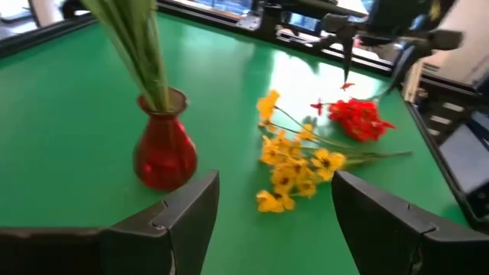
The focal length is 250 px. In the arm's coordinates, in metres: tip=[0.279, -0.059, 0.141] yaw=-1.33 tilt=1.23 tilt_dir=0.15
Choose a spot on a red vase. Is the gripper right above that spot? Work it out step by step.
Red vase: at (165, 153)
Spot straight below the gripper: below the image
Error right in the image: about -0.068 m
Error up in the image: about 0.100 m
Image right, in the arm's axes = (cos(yaw), sin(yaw)) = (cos(-1.33), sin(-1.33)) = (0.238, -0.971)
Image up, in the arm's axes = (-sin(yaw), cos(yaw)) = (0.971, 0.238)
Move = error right * image right + error up * image up = -0.068 * (0.238, -0.971) + 0.100 * (0.971, 0.238) = (0.081, 0.090) m
New position = tip + move = (0.279, -0.059) + (0.081, 0.090) = (0.360, 0.031) m
Distance to move = sqrt(0.081^2 + 0.090^2) = 0.121 m
Lined up (within 0.02 m)? 0.121 >= 0.02, so no
